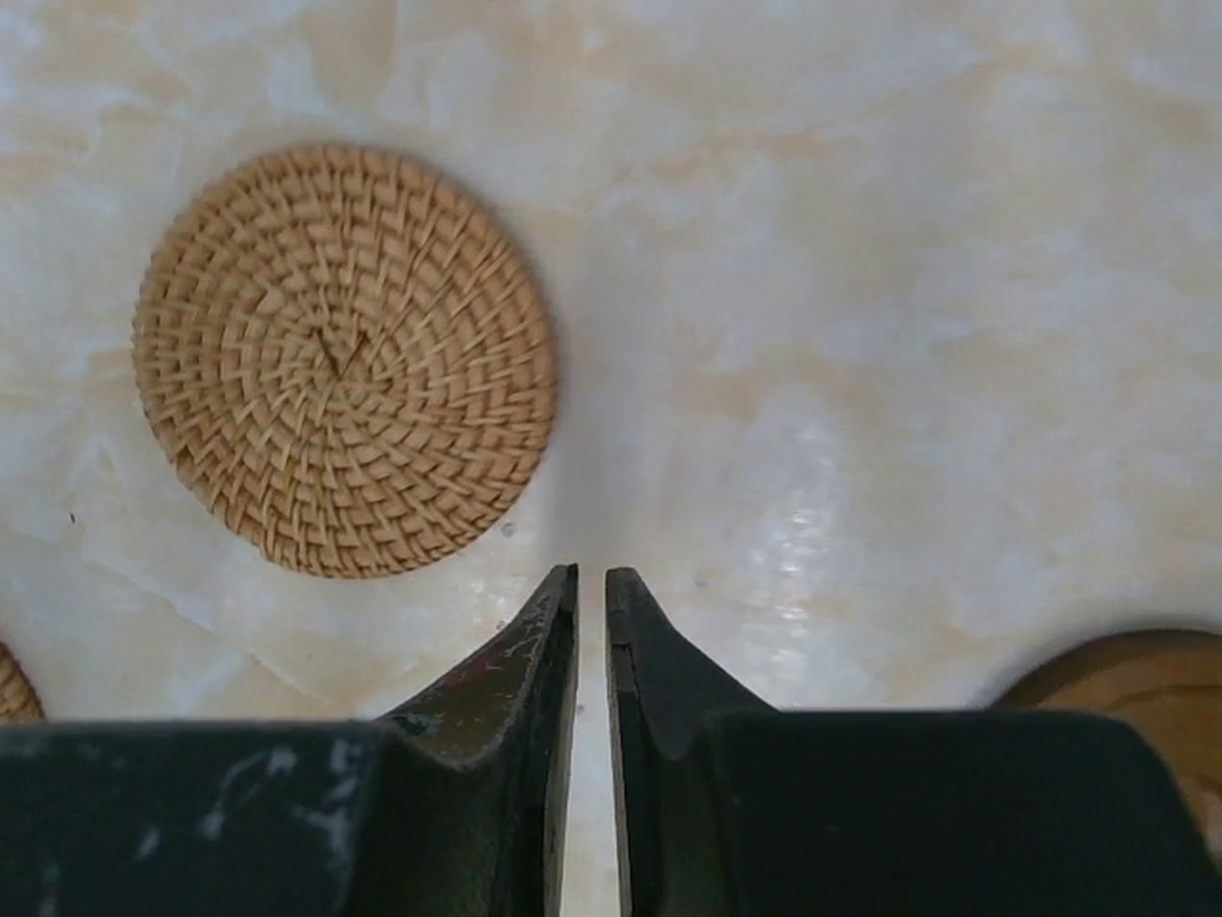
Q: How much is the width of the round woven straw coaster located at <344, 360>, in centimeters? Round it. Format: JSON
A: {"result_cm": 10}
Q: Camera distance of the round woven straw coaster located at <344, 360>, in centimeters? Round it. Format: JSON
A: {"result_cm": 17}
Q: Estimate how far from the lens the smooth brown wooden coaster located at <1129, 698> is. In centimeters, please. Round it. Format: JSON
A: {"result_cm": 18}
